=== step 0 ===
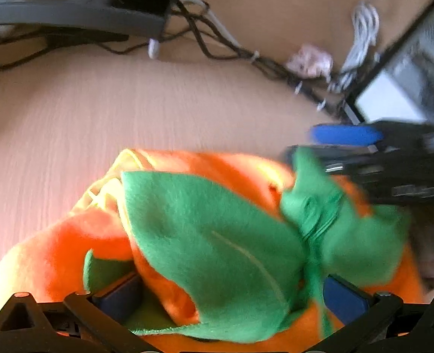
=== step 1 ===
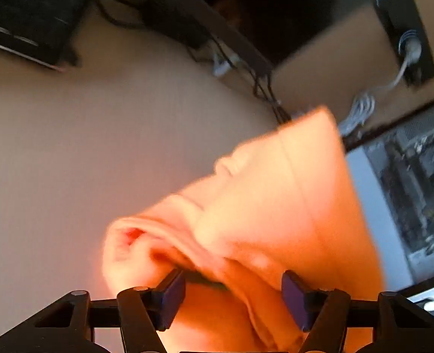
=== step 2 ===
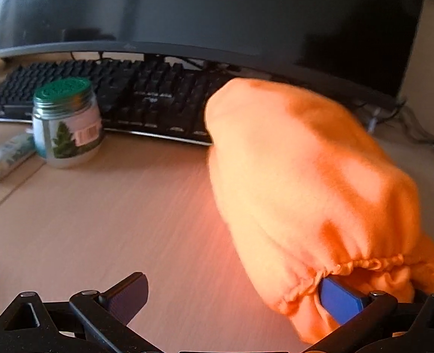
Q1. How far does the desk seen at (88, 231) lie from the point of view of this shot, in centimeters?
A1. ~21.3 cm

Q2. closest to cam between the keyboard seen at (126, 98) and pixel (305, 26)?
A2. pixel (305, 26)

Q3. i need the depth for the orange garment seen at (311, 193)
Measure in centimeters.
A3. ~16.5 cm

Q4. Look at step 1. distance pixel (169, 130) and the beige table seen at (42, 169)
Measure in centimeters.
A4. ~14.6 cm

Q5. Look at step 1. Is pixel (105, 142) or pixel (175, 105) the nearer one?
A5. pixel (105, 142)

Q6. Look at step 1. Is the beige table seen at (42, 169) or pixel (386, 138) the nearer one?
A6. the beige table seen at (42, 169)

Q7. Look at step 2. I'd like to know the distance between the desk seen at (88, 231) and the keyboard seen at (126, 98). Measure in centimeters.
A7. ~19.1 cm

